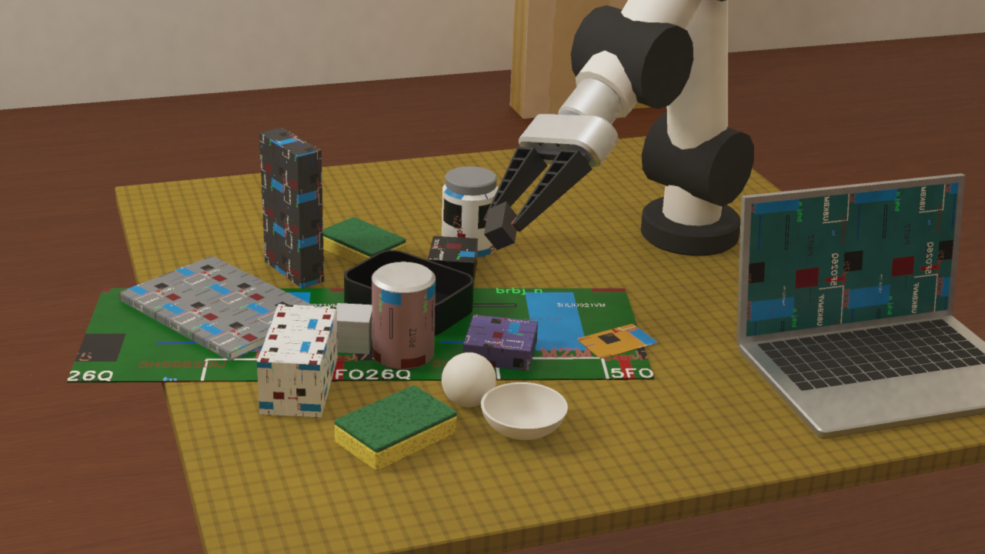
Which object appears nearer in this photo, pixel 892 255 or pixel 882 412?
pixel 882 412

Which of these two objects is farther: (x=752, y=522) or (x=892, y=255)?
(x=752, y=522)

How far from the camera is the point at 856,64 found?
491.7cm

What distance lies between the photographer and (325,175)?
7.144 ft

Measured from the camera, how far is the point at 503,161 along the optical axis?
2.256 metres

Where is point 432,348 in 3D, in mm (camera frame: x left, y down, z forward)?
(72, 85, 1669)

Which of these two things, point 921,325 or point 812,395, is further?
point 921,325

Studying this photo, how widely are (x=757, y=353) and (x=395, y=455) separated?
487 millimetres

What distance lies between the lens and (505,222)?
5.541 feet

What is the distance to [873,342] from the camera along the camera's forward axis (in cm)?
173.8

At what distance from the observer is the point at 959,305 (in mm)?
3306

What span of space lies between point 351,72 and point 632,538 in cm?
246.6

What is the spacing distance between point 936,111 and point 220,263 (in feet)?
10.614

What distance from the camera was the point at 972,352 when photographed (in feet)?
5.652

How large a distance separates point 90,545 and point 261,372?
3.372 feet

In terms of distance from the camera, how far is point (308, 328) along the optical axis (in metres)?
1.599

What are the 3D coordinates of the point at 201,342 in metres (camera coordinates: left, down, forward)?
(0.351, 0.078, 1.692)

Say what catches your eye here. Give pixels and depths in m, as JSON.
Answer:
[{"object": "sponge", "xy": [395, 427], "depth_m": 1.501}, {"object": "box", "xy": [298, 361], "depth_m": 1.534}]
